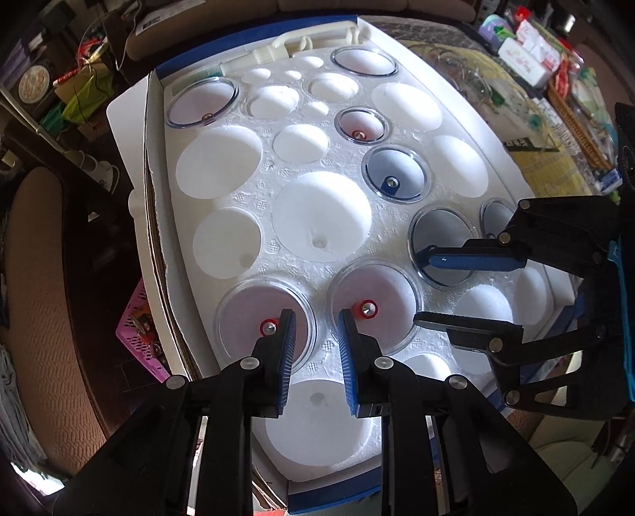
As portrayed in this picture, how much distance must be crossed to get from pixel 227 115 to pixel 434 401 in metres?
0.233

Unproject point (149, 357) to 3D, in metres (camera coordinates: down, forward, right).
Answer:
(0.255, 0.501, -0.446)

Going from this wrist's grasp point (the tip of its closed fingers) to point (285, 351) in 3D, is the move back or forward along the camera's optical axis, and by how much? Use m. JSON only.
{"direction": "back", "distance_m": 0.039}

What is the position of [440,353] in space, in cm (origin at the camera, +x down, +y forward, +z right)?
(5.7, 13.1, 7.6)

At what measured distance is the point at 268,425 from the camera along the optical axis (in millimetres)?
116

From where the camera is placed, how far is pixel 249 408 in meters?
0.066

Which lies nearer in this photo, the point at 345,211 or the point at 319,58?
the point at 345,211

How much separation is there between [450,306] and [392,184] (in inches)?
3.56

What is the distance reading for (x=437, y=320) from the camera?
0.121 meters

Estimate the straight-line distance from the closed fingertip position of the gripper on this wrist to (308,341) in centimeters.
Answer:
1.1

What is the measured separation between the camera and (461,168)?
6.57 inches

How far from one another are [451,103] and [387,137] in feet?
0.313

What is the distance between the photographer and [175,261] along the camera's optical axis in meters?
0.134

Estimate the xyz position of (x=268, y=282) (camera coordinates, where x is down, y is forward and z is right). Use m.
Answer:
(0.012, 0.138, -0.028)

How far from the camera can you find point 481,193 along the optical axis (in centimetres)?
16.2

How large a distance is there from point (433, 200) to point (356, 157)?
0.063 metres

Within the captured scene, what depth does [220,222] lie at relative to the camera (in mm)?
151

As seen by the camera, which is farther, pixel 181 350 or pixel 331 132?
pixel 331 132

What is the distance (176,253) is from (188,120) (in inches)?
5.32

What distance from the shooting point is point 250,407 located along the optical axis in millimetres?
66

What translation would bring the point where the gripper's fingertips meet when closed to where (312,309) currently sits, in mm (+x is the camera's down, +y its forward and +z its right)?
(-7, 6, -2)

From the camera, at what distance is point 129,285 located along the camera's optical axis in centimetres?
61.9

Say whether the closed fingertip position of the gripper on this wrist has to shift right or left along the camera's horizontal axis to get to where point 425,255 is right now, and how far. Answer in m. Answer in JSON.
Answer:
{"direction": "right", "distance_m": 0.070}

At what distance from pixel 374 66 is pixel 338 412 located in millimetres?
307

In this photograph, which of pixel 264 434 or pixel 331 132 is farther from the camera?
pixel 331 132
